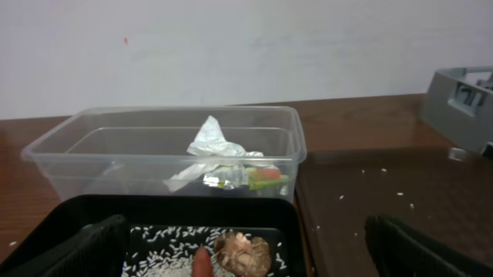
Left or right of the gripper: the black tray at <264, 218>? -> Right
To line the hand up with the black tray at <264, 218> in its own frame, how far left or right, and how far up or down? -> 0.019 meters to the right, then 0.137 meters down
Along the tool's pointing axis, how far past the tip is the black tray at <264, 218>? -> Approx. 0.148 meters
